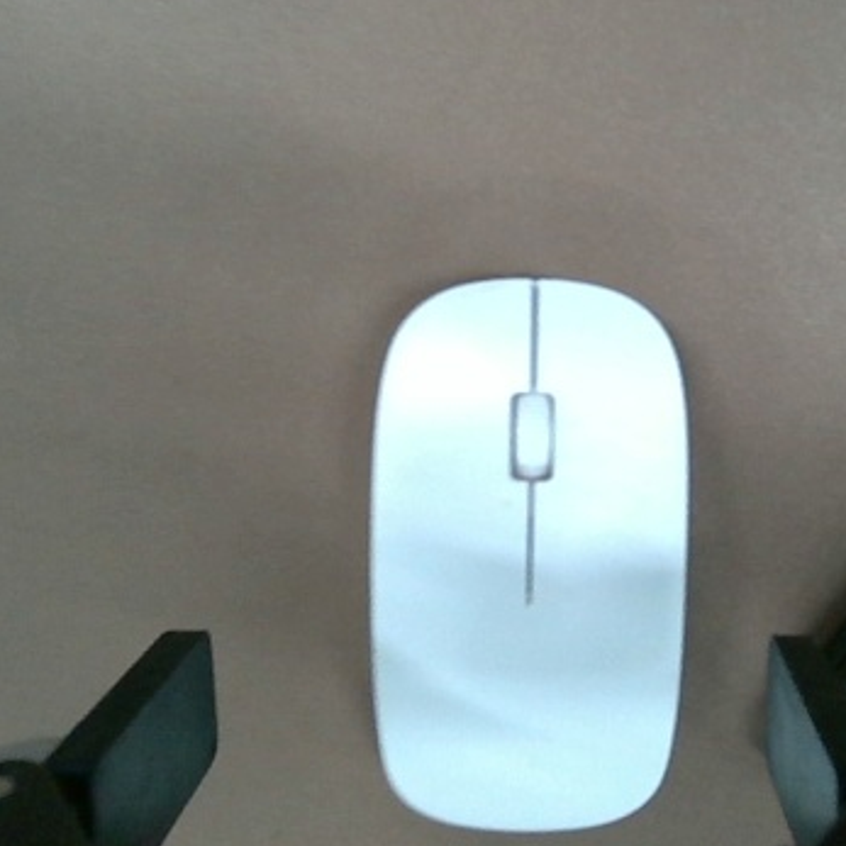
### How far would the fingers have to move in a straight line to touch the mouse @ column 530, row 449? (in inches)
1.8 in

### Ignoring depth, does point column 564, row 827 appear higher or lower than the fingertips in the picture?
lower

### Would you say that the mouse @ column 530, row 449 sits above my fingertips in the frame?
yes

